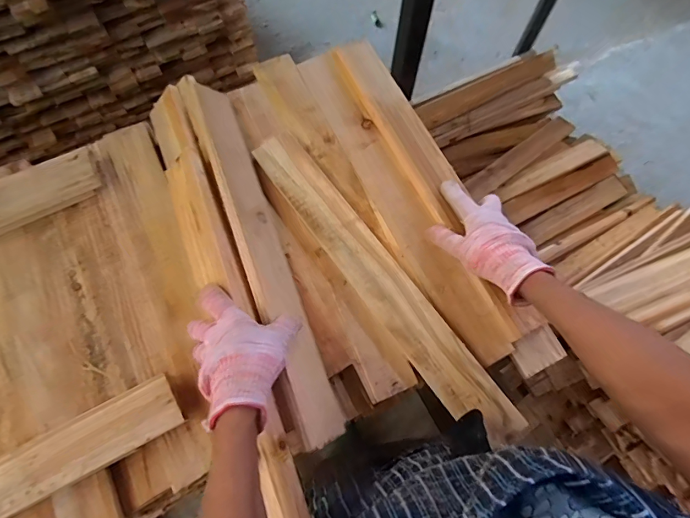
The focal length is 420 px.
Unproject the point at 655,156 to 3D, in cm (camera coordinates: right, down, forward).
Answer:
(112.3, -37.2, 153.9)

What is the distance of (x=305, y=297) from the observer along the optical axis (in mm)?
551

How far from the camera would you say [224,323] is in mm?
443

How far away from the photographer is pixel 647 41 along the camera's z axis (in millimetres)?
1746

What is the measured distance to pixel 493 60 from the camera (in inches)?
68.89

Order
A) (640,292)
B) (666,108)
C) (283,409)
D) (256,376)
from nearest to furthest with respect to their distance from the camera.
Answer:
(256,376)
(283,409)
(640,292)
(666,108)

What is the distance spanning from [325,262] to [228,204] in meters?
0.144

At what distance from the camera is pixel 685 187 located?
1530 mm

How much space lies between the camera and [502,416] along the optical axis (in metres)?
0.488

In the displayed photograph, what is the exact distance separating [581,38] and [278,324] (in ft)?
6.235

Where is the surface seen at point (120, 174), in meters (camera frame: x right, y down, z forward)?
(-0.318, -0.119, 0.602)

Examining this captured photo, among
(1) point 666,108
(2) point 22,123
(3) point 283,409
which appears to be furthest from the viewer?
(1) point 666,108

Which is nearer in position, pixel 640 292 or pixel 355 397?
pixel 355 397

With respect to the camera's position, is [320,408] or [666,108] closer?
[320,408]

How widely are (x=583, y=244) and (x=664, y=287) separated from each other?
238mm

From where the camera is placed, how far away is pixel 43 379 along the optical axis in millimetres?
511

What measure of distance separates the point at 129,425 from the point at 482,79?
1.110m

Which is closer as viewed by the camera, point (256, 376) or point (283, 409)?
point (256, 376)

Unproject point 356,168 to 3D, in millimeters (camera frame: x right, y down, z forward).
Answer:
(16, -128, 606)

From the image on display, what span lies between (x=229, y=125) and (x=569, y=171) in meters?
0.935

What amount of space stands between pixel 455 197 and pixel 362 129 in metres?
0.175

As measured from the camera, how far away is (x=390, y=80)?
63.9cm

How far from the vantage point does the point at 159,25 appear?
1071 millimetres
